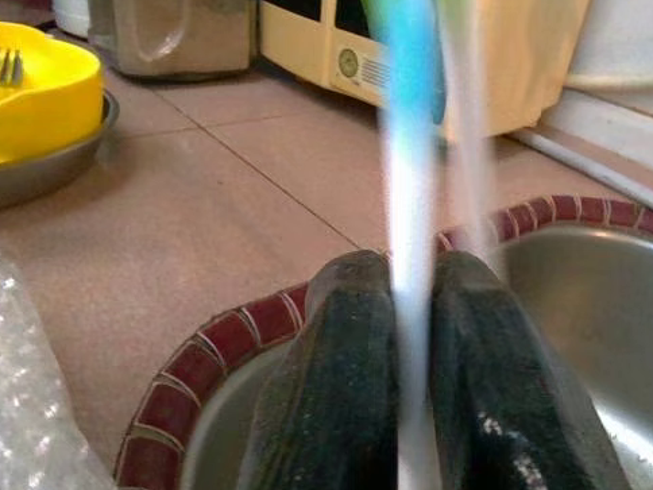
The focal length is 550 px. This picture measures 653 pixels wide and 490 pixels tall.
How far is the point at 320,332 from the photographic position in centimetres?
7.0

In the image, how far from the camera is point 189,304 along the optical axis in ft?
0.704

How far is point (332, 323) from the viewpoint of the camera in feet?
0.231

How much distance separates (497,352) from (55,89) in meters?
0.242

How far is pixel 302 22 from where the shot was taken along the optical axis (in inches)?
15.65

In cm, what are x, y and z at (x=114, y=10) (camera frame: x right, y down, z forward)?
(-15.2, -16.9, 39.8)

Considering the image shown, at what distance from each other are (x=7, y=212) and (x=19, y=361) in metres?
0.154

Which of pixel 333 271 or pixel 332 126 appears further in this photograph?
pixel 332 126

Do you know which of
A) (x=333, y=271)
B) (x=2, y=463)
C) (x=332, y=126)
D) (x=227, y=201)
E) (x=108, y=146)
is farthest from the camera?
(x=332, y=126)

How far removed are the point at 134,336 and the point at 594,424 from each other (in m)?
0.170

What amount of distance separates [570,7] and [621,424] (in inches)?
10.95

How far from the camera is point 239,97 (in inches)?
16.66

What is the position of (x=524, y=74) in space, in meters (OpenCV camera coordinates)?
(0.127, -0.110, 0.340)

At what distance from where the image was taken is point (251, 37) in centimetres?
44.5

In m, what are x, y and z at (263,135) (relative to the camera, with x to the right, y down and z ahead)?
(-0.042, -0.073, 0.365)

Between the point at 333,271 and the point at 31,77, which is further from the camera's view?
the point at 31,77

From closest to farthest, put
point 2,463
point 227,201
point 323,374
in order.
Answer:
point 323,374 < point 2,463 < point 227,201

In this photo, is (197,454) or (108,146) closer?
(197,454)

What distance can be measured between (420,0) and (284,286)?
16.2cm

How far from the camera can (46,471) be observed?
106 millimetres

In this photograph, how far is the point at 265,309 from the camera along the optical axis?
216mm

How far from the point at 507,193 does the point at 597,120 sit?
14.2cm

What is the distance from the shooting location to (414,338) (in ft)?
0.255
